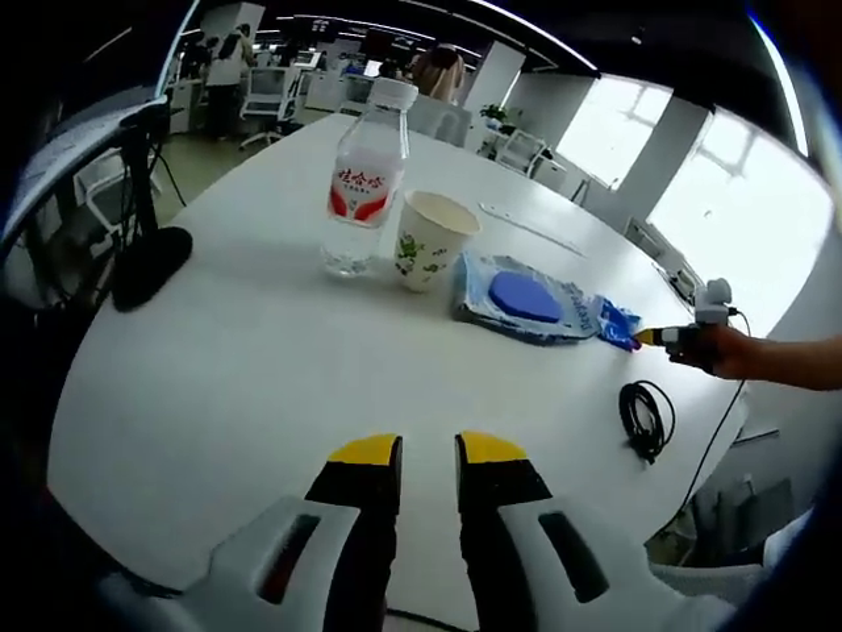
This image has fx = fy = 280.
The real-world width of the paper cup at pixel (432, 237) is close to 5.9 cm.
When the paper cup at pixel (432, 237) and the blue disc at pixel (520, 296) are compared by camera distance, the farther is the blue disc.
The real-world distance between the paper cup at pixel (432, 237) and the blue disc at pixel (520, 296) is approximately 14.3 cm.
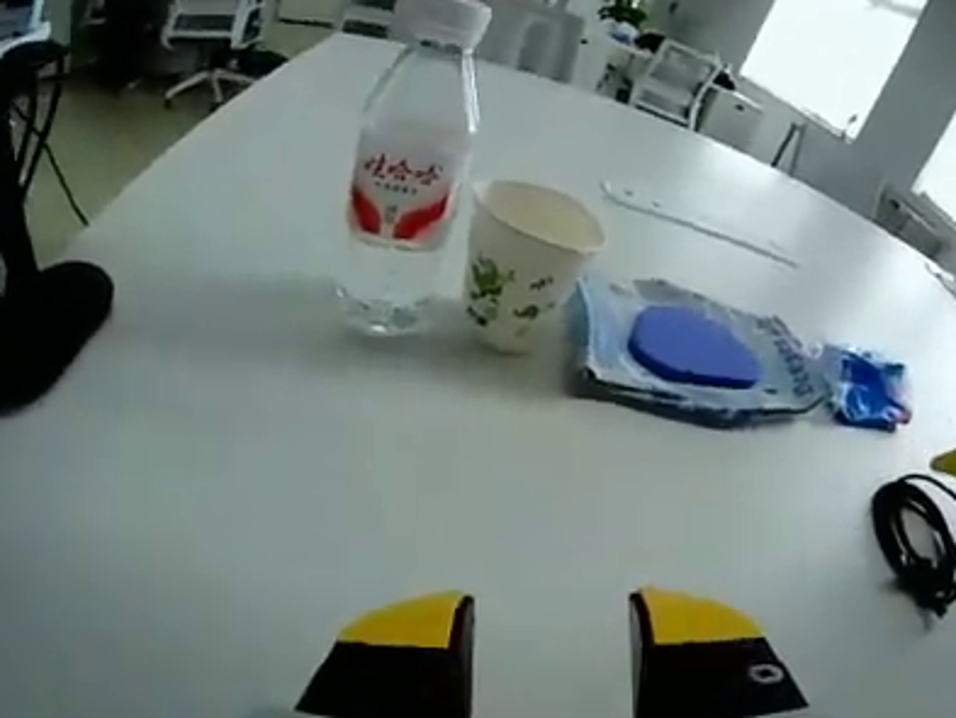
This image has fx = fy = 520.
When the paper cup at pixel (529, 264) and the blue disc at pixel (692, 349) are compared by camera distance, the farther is the blue disc.
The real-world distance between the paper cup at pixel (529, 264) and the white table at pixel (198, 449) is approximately 17.7 cm.
